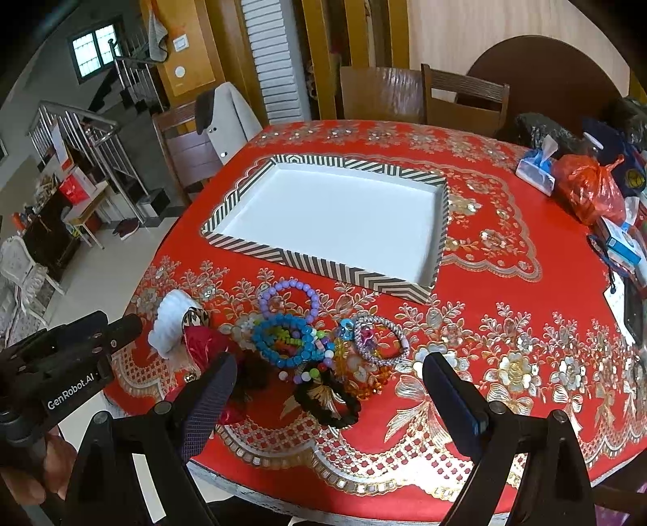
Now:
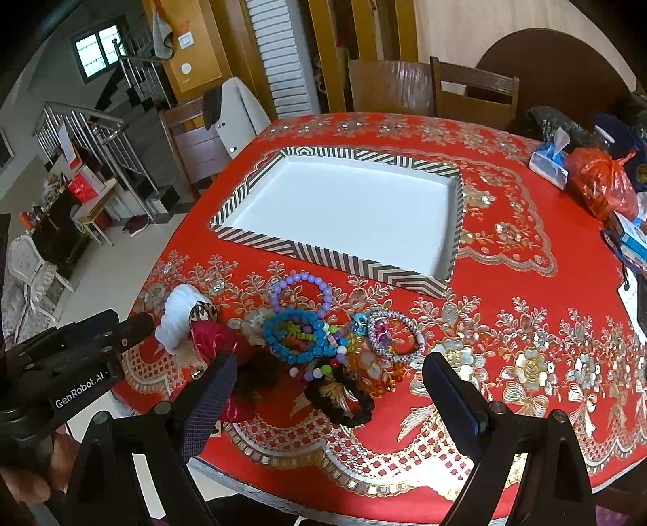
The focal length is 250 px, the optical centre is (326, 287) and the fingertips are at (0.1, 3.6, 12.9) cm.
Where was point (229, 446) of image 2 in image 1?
[221, 448]
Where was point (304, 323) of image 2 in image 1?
[292, 328]
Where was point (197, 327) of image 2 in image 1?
[190, 332]
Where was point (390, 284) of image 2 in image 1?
[376, 290]
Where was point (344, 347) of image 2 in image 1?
[331, 352]
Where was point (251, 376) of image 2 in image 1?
[244, 379]
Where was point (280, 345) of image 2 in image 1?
[269, 349]
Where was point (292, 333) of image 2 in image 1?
[281, 338]
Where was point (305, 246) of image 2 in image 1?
[294, 254]
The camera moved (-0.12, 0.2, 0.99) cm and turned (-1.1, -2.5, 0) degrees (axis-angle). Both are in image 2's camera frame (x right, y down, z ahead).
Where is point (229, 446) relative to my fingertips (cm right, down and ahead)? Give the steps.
In image 1: (221, 448)
Lens distortion: too large to triangulate
Depth by eye ≈ 20.1 cm
Right of the camera ≈ -9.8 cm
Down from the camera ≈ 16.1 cm
From the fingertips = (right, down, depth) - fingertips = (-9.8, 16.1, 20.1) - (0.1, 3.6, 12.9) = (-9.9, 12.5, 7.2) cm
Is that point where the fingertips would close? no
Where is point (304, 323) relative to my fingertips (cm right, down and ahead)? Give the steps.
In image 1: (292, 328)
Lens distortion: small
Corrected for the turn = (292, 328) rotated by (1.1, 2.5, 0) degrees = (303, 323)
Disparity in x = 303 - 304 = -1 px, too small to triangulate
Depth by eye ≈ 25.7 cm
Right of the camera = (x - centre x) · depth / focal length = (304 - 326) · 25.7 / 250 = -2.3 cm
Down from the camera = (y - centre y) · depth / focal length = (323 - 287) · 25.7 / 250 = 3.7 cm
From the fingertips = (right, down, depth) - fingertips = (-2.3, 3.7, 25.7) - (0.1, 3.6, 12.9) = (-2.4, 0.1, 12.8) cm
Is that point where the fingertips would close? no
